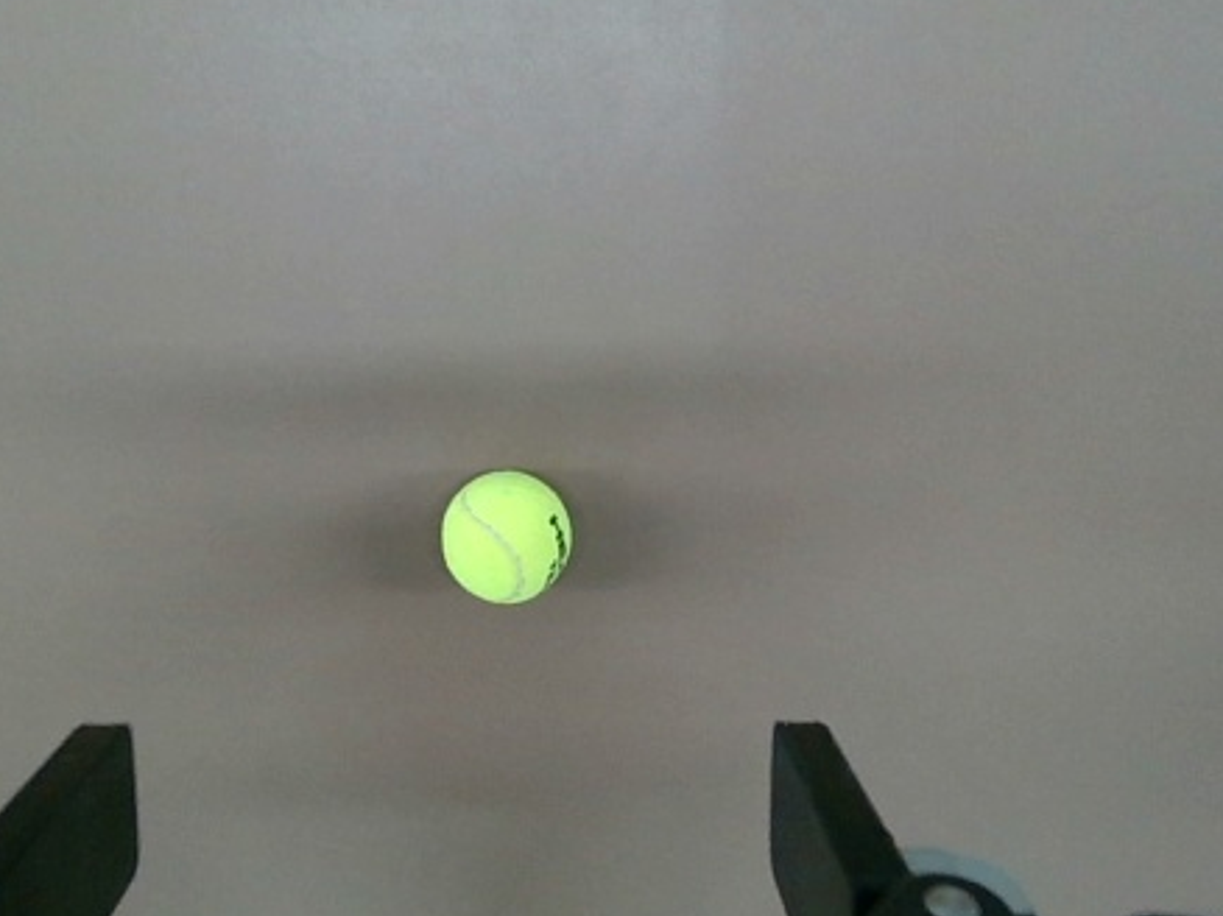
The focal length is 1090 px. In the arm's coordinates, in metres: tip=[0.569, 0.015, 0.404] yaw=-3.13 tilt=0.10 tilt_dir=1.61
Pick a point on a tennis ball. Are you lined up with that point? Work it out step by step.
Tennis ball: pixel (506, 532)
Where the gripper would land: (502, 310)
Offset right in the image ≈ 0.001 m
Offset up in the image ≈ -0.097 m
Image right, in the arm's axes = (cos(yaw), sin(yaw)) = (cos(-3.13), sin(-3.13)) = (-1.000, -0.012)
Image up, in the arm's axes = (-sin(yaw), cos(yaw)) = (0.012, -1.000)
Move = offset right * image right + offset up * image up = 0.001 * (-1.000, -0.012) + (-0.097) * (0.012, -1.000) = (-0.002, 0.097) m
Goal = tip + move = (0.569, 0.015) + (-0.002, 0.097) = (0.567, 0.112) m
Distance to move = sqrt((-0.002)^2 + 0.097^2) = 0.097 m
Lined up (within 0.02 m)? 0.097 >= 0.02, so no
